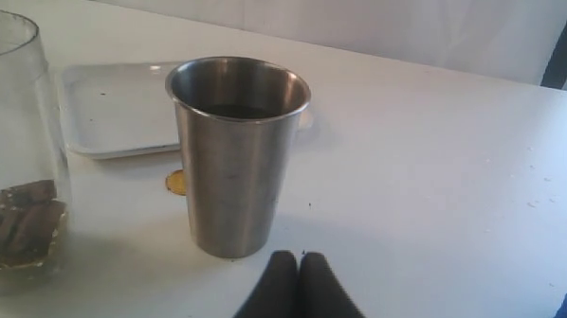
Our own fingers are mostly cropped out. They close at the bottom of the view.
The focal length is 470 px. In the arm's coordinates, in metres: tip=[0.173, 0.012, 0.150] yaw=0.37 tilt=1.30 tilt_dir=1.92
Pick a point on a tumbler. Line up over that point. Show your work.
Tumbler: at (240, 156)
Going straight down, the gripper lands: below the picture
Offset right in the picture ≈ -0.026 m
Offset up in the picture ≈ 0.146 m
Picture right, in the arm's axes = (cos(yaw), sin(yaw)) = (cos(0.37), sin(0.37)) = (0.932, 0.362)
Picture up, in the arm's axes = (-sin(yaw), cos(yaw)) = (-0.362, 0.932)
Move = offset right · picture right + offset up · picture up = -0.026 · (0.932, 0.362) + 0.146 · (-0.362, 0.932) = (-0.077, 0.127) m
Goal = tip + move = (0.173, 0.012) + (-0.077, 0.127) = (0.096, 0.139) m
Length of the move = √((-0.077)² + 0.127²) = 0.149 m
Lined up before the move (within 0.02 m)? 0.149 ≥ 0.02, so no
